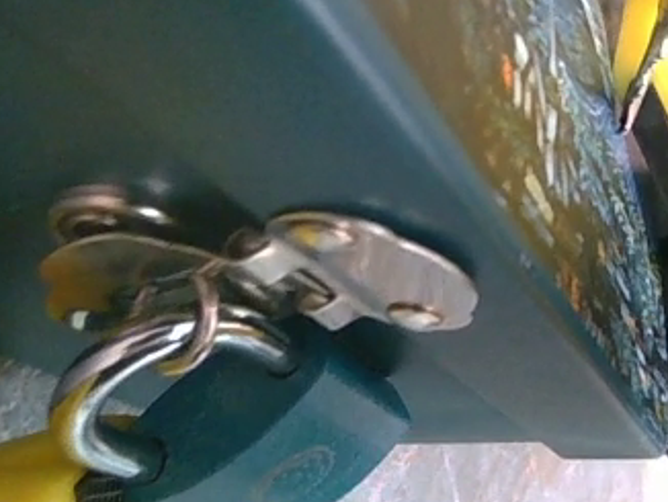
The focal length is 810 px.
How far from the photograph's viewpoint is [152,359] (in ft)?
0.24

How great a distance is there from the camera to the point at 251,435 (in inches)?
3.25

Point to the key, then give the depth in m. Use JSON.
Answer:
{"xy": [666, 23], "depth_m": 0.103}

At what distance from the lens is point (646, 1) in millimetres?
106

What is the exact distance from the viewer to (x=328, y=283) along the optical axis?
6.5 cm

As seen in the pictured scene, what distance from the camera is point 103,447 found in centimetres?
8.0

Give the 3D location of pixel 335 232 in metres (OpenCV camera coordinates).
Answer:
(0.000, -0.001, 0.058)

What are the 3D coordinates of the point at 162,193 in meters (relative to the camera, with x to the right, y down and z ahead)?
(-0.013, -0.005, 0.064)

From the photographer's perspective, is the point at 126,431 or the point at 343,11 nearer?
the point at 343,11

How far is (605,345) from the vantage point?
8.2cm

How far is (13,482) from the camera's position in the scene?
0.08 meters

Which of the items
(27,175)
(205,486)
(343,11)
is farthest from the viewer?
(205,486)

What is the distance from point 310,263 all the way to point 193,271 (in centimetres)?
1.2

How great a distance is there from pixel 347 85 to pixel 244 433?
0.05 meters

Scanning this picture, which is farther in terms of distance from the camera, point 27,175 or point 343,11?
point 27,175

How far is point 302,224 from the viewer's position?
0.06 metres

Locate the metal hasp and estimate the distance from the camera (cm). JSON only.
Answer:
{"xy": [335, 275], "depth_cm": 6.3}

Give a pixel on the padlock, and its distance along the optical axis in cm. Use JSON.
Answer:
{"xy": [263, 443], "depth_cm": 8.3}

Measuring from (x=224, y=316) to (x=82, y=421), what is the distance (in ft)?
0.05
